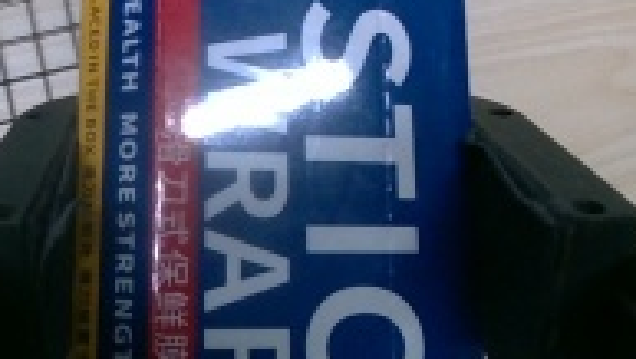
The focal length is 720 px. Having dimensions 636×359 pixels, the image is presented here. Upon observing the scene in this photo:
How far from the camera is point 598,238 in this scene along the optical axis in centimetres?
7.0

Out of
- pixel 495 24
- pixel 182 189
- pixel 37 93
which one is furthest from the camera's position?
pixel 495 24

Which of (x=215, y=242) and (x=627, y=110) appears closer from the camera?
(x=215, y=242)

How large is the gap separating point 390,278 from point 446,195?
0.036ft

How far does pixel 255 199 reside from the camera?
73 millimetres

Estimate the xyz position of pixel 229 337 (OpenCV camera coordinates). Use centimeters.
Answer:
(-0.9, 1.5, 7.0)

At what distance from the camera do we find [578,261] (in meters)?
0.07

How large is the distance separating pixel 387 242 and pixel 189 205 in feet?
0.07

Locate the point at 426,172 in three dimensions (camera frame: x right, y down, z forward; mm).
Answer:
(11, -1, 79)

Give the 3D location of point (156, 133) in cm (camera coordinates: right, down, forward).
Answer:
(-1.6, -0.5, 7.1)

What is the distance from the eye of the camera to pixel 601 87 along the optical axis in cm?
26.6

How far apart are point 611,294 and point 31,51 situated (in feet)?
0.65

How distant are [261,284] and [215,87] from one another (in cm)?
2.0

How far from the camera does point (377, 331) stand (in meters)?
0.07

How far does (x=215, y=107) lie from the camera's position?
0.238 feet

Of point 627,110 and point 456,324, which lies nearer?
point 456,324

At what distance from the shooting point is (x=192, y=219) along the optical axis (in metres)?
0.07

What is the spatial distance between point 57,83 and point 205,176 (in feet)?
0.56

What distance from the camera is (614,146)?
26.7 cm

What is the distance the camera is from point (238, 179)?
0.238 feet

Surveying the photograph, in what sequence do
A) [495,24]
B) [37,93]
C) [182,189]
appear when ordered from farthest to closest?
[495,24], [37,93], [182,189]
